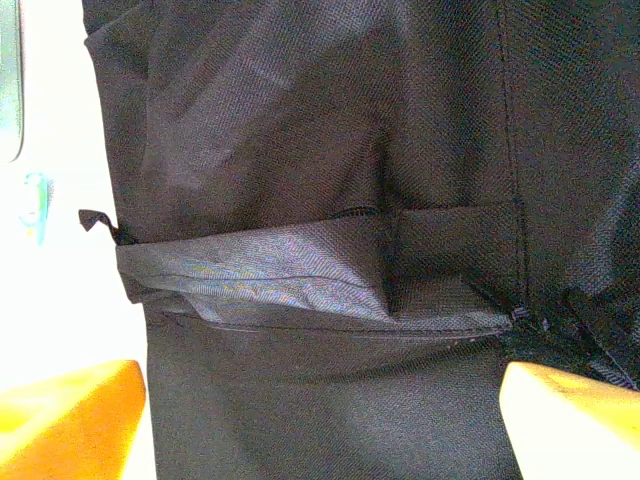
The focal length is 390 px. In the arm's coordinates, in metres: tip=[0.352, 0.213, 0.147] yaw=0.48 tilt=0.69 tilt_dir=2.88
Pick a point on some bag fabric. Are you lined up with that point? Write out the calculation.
Bag fabric: at (394, 189)
Spot straight below the gripper: (417, 322)
Offset right in the image: about -0.010 m
Offset up in the image: about 0.052 m
Image right, in the arm's axes = (cos(yaw), sin(yaw)) = (cos(0.48), sin(0.48)) = (0.887, 0.462)
Image up, in the arm's axes = (-sin(yaw), cos(yaw)) = (-0.462, 0.887)
Move = offset right * image right + offset up * image up = -0.010 * (0.887, 0.462) + 0.052 * (-0.462, 0.887) = (-0.033, 0.042) m
New position = tip + move = (0.352, 0.213) + (-0.033, 0.042) = (0.319, 0.255) m
Distance to move = sqrt((-0.033)^2 + 0.042^2) = 0.053 m
Lined up (within 0.02 m)? 0.053 >= 0.02, so no
